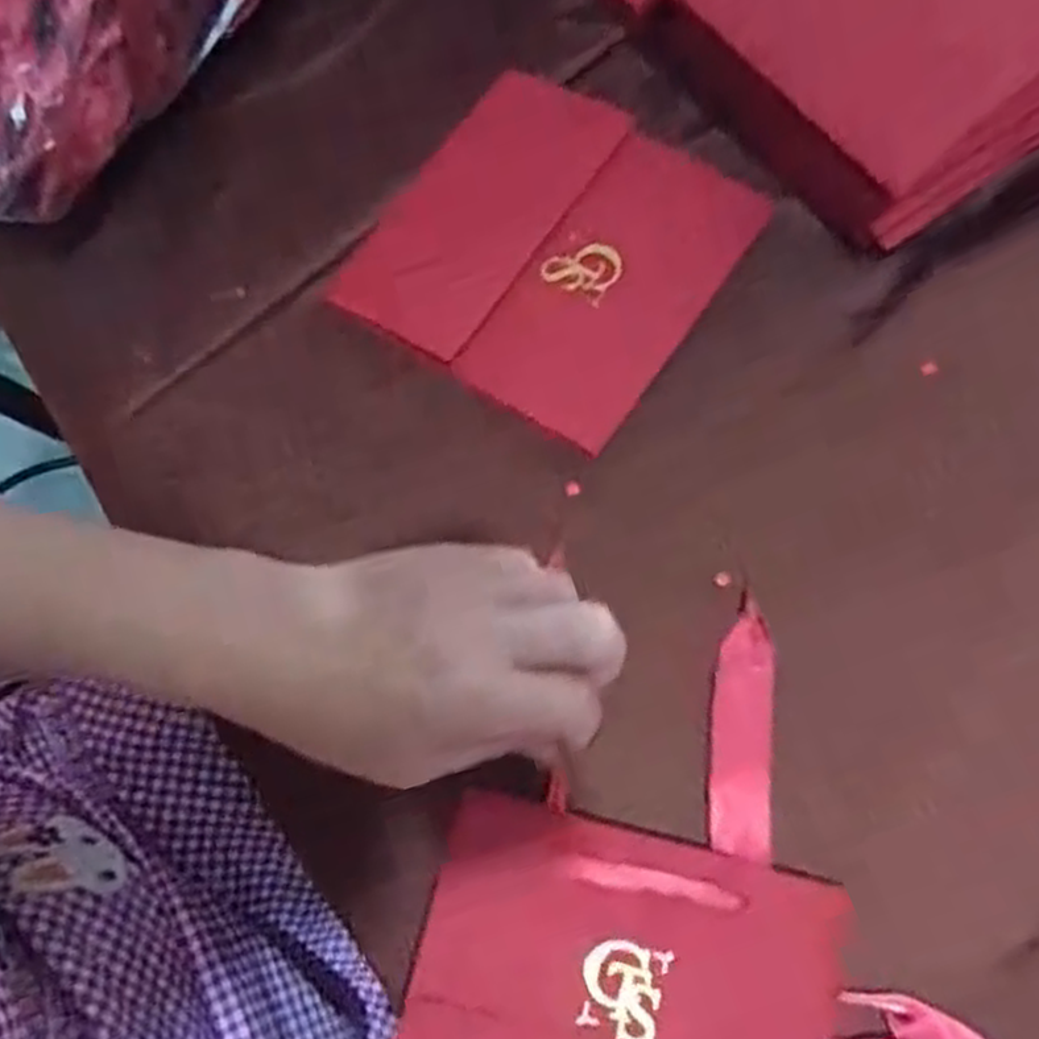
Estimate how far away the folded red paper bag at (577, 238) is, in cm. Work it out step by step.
Edge pixels: (417, 172), (688, 334)
Actual size ≈ 13.3 cm
Apparent size = sqrt((688 - 417)^2 + (334 - 172)^2) = 316 px
Focal length ≈ 1000 px
Distance from the camera = focal length * actual size / apparent size = 1000 * 13.3 / 316 = 42.1 cm
